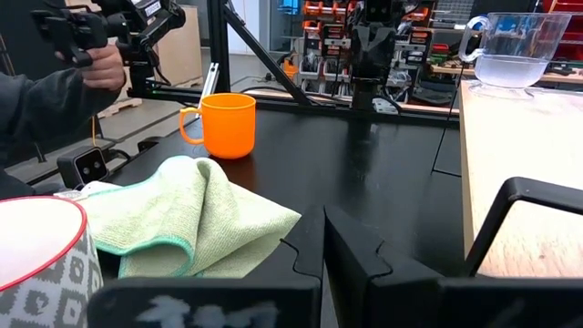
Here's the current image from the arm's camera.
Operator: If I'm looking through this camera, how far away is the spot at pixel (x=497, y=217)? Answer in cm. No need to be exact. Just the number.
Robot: 9
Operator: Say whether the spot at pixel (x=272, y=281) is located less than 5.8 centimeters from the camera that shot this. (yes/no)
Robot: yes
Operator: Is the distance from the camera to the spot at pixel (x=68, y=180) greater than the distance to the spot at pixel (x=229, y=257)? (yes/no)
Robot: yes
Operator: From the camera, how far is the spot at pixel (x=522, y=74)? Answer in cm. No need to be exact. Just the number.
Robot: 34
